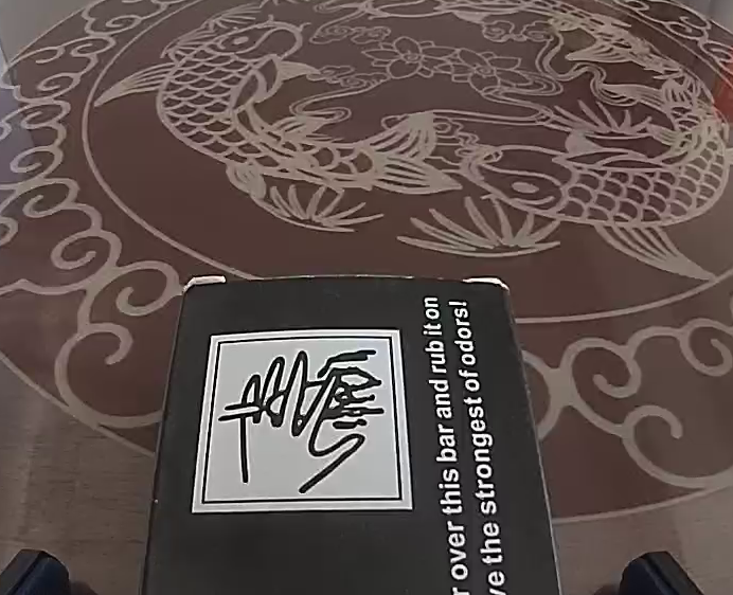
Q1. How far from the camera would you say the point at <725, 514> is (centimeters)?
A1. 12.6

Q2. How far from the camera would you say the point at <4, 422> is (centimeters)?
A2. 13.6

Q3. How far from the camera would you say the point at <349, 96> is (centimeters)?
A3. 22.5

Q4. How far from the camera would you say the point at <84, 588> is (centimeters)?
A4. 11.2

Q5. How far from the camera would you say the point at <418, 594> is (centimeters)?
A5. 8.6

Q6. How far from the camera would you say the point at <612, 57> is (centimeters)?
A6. 26.1

